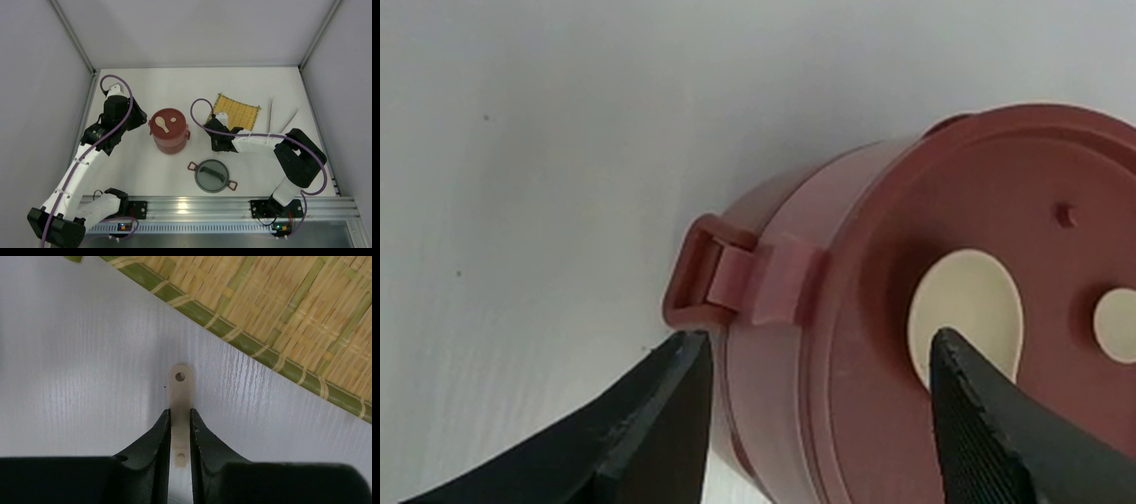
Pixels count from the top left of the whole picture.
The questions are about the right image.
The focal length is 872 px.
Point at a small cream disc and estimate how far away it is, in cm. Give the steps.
Pixel: (1126, 322)
Edges: (1124, 289), (1124, 362)
Apparent size = 362 − 289 = 73 px
Actual size ≈ 2.0 cm
Distance = focal length × actual size / apparent size = 872 × 2.0 / 73 = 23.9 cm
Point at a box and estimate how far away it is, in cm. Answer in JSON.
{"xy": [1043, 260], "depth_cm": 24.0}
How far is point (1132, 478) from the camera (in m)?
0.084
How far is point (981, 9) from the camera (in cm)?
42.0
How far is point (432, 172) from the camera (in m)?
0.329
